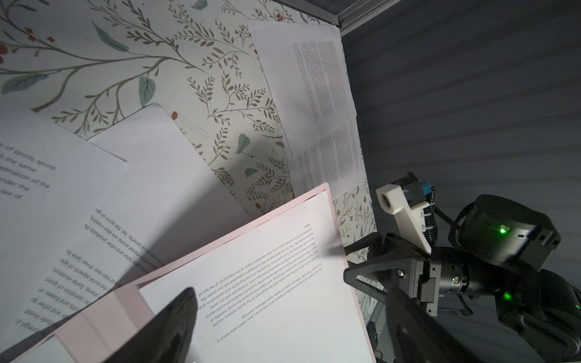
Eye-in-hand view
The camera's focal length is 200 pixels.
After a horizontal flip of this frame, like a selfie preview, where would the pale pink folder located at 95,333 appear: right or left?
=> right
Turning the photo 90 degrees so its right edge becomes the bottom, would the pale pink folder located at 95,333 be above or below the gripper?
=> above
